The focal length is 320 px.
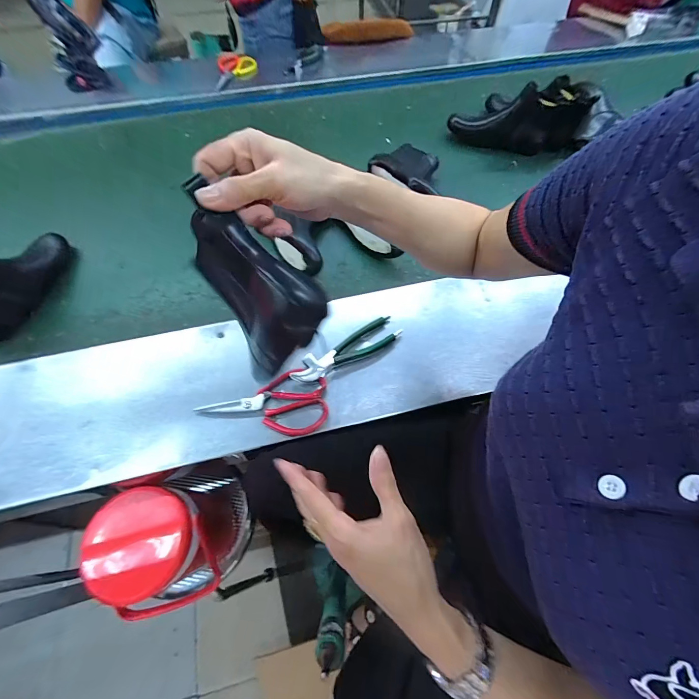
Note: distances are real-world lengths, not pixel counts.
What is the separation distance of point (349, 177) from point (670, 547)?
0.315 meters

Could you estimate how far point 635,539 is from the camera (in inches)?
6.55

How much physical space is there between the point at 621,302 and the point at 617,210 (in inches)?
2.11

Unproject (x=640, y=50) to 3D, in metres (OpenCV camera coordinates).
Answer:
(0.937, -0.964, 1.030)

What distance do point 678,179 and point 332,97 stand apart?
1065 mm

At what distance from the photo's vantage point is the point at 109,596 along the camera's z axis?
1.376ft

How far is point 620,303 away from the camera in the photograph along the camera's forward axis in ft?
0.601

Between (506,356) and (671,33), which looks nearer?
(506,356)

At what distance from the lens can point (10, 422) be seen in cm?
48.9

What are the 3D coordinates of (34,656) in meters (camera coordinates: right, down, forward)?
(-0.861, 0.839, 0.874)

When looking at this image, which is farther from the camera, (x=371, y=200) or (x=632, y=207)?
(x=371, y=200)

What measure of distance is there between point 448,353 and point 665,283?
38.6cm

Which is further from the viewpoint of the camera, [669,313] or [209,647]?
[209,647]

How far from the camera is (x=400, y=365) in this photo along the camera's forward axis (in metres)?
0.538

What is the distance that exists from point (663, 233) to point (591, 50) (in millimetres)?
1407

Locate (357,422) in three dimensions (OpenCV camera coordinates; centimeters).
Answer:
(1.3, 11.3, 49.5)

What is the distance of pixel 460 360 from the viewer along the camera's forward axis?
54.1cm

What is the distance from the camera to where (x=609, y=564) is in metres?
0.173

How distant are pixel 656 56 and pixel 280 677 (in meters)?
2.059

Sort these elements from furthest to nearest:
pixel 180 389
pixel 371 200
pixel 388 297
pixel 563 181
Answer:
pixel 388 297 → pixel 180 389 → pixel 371 200 → pixel 563 181

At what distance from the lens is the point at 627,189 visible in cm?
18.1

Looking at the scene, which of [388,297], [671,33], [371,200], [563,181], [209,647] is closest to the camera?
[563,181]

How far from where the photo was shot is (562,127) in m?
0.759
